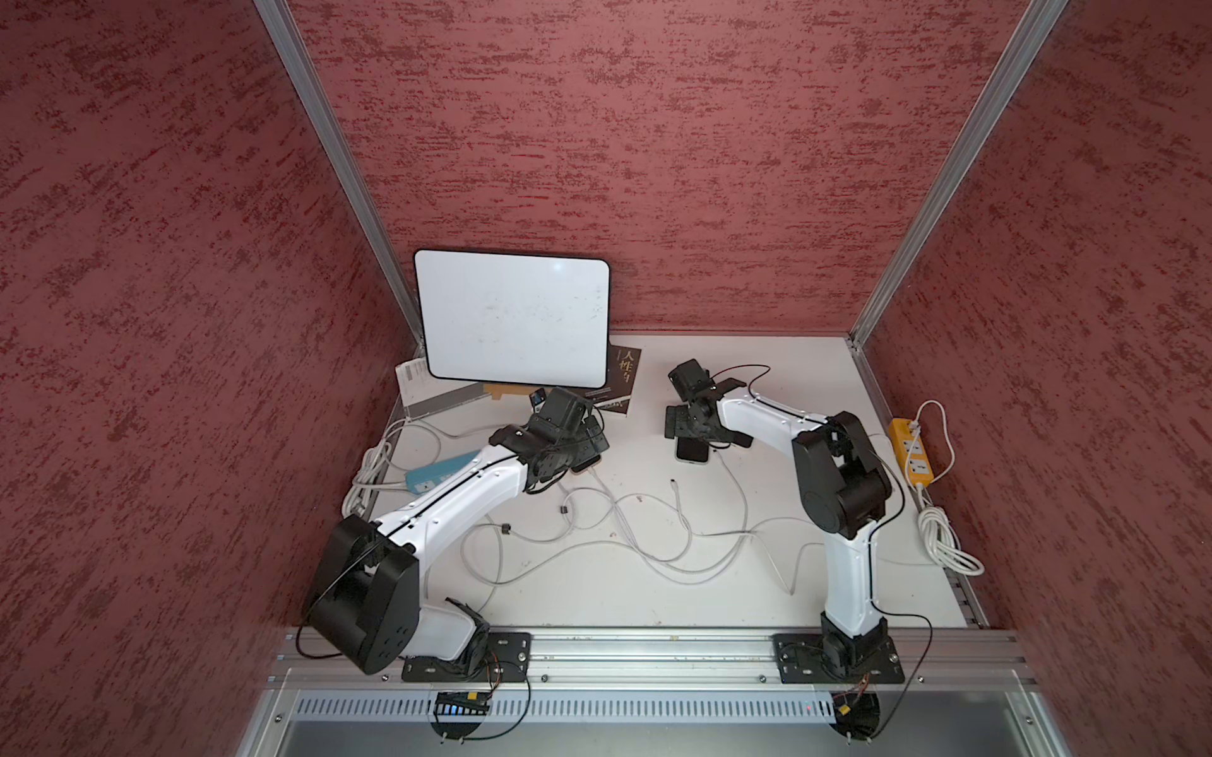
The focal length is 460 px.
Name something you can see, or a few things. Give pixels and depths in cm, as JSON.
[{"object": "grey flat box", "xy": [424, 397], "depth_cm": 109.1}, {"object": "aluminium base rail", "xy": [704, 662], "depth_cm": 76.5}, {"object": "white board black frame", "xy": [487, 316], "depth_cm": 100.7}, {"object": "yellow power strip", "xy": [911, 450], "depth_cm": 95.7}]
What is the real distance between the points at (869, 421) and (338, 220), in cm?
123.3
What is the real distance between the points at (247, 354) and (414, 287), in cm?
36.2
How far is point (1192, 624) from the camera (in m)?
0.54
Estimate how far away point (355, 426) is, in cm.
97.2
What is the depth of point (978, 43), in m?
0.76
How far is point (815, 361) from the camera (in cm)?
119.5
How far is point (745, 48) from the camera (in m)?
0.76
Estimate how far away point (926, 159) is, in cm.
91.1
